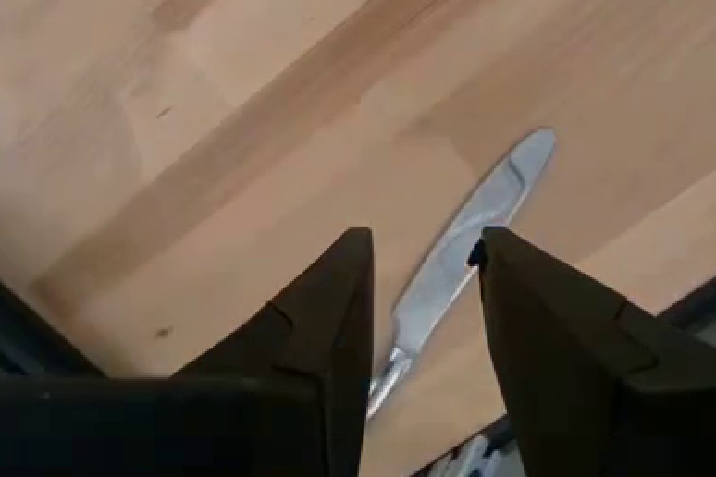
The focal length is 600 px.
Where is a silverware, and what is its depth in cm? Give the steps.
Pixel: (444, 274)
Endpoints: (430, 253), (468, 279)
Apparent size = sqrt((468 - 430)**2 + (279 - 253)**2) = 46 px
Physical size ~ 2.0 cm
Depth = focal length * physical size / apparent size = 600 * 2.0 / 46 = 26.1 cm
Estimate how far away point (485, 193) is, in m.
0.244
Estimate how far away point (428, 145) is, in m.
0.237
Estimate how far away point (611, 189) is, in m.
0.245
